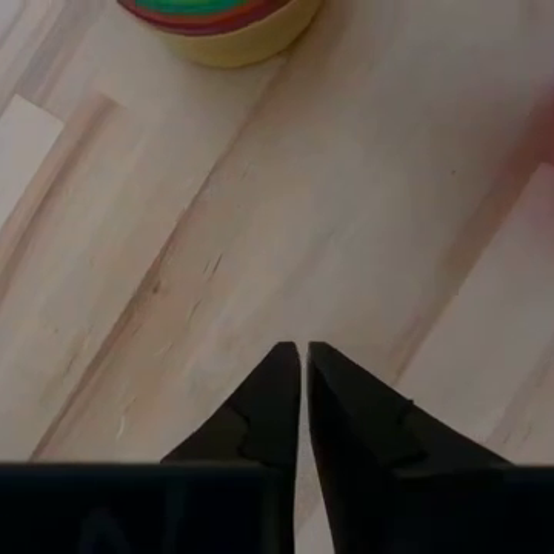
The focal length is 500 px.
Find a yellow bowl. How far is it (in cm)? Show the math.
Location: (236, 48)
Opposite edges: (177, 52), (310, 24)
Size in the image = √((310 - 177)² + (52 - 24)²) = 136 px
True size ≈ 7.3 cm
Depth = focal length · true size / size in the image = 500 · 7.3 / 136 = 26.8 cm
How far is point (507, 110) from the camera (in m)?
0.246
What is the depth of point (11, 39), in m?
0.306
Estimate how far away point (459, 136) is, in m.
0.249
